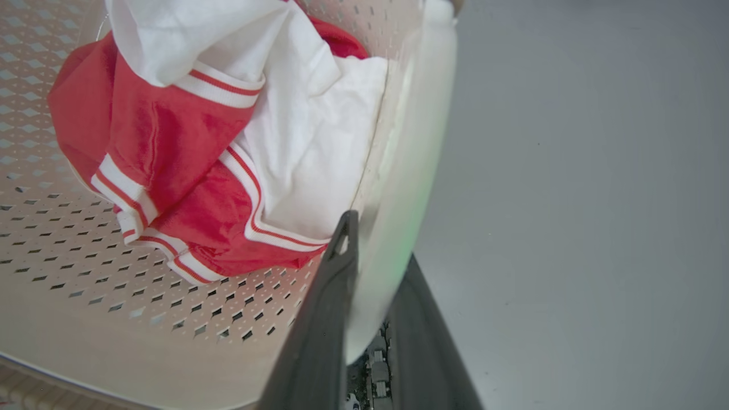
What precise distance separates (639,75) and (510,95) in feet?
0.592

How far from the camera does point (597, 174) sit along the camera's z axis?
1.282 feet

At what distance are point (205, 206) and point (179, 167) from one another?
3.0 cm

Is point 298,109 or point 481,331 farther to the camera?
point 481,331

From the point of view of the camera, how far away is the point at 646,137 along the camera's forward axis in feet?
1.240

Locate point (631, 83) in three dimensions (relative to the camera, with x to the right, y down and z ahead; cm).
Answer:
(37.1, -16.5, 36.7)

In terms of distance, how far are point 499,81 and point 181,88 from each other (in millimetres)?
379

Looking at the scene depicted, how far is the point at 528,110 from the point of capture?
1.259ft

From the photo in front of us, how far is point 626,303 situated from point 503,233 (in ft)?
0.726

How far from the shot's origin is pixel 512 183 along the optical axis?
399 millimetres

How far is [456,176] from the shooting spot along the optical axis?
1.313 feet

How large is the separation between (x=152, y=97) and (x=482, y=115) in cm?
37.4

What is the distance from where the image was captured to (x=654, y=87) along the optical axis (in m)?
0.366

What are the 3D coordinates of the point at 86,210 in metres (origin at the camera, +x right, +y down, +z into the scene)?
(-0.206, 0.005, 0.203)

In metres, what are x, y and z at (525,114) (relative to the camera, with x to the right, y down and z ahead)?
(0.226, -0.125, 0.385)

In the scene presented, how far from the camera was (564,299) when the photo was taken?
41.5 cm

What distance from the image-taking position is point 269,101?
17.9 cm

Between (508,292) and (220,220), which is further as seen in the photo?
(508,292)

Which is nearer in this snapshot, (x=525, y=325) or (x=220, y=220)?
(x=220, y=220)

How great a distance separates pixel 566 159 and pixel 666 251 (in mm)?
214

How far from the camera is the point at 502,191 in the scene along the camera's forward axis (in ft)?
1.318
